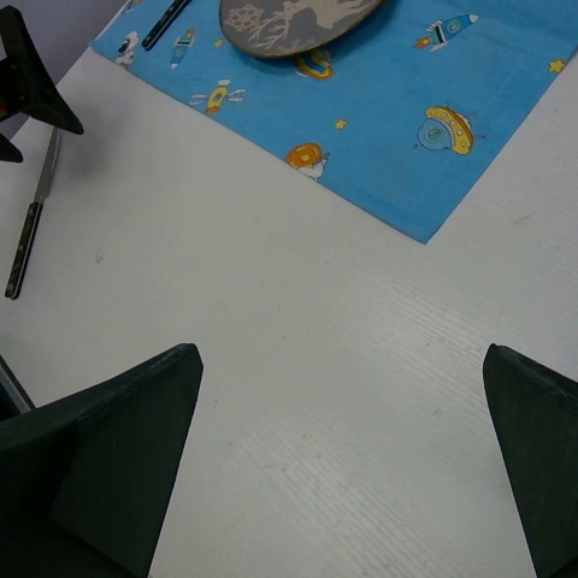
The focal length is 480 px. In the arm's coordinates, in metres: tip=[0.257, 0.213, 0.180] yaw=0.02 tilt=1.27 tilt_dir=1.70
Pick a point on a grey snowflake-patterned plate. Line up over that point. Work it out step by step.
Grey snowflake-patterned plate: pixel (269, 29)
Going straight down, the gripper lands at: (436, 421)
Error right in the picture ≈ -0.136 m
Error up in the picture ≈ 0.397 m
Picture right, in the arm's axes = (cos(yaw), sin(yaw)) = (cos(0.02), sin(0.02)) = (1.000, 0.020)
Picture up, in the arm's axes = (-sin(yaw), cos(yaw)) = (-0.020, 1.000)
Move = error right × picture right + error up × picture up = -0.136 × (1.000, 0.020) + 0.397 × (-0.020, 1.000) = (-0.144, 0.394) m
Target = tip + move = (0.257, 0.213) + (-0.144, 0.394) = (0.113, 0.607) m
Length of the move = √((-0.144)² + 0.394²) = 0.419 m
Already lined up (within 0.02 m)? 0.419 ≥ 0.02, so no
